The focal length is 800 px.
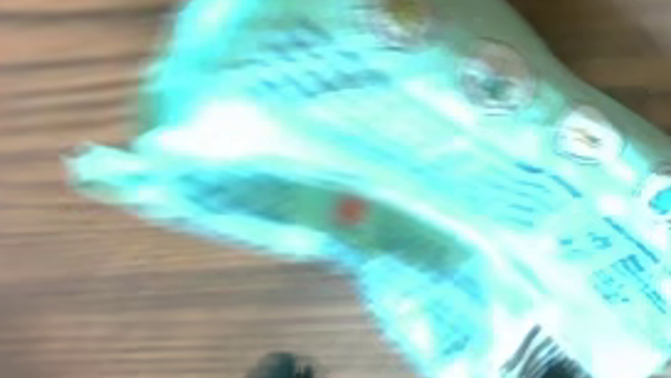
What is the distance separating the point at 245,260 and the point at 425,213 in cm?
6.6

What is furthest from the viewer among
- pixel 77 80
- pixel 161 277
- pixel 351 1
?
pixel 161 277

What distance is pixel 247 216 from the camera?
0.141 meters

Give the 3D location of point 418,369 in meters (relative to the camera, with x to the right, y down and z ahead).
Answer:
(0.021, 0.044, 0.201)

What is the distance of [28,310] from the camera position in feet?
0.713

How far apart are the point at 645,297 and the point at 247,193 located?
7.4 cm

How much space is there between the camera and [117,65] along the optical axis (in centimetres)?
17.6

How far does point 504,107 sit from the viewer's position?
124 millimetres

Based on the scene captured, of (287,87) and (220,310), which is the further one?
(220,310)

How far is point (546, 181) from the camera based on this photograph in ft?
0.431

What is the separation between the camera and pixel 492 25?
0.128 meters

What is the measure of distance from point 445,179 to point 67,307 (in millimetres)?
120

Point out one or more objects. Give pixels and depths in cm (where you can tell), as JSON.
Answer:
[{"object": "barcode", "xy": [534, 357]}, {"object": "teal packet", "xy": [430, 193], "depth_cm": 13.8}]

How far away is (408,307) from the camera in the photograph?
151mm

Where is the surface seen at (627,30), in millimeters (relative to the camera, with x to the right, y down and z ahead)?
(56, -30, 147)

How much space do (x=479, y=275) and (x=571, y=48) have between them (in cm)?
4.7

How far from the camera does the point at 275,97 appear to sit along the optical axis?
0.127 meters

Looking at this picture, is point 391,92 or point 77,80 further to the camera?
point 77,80
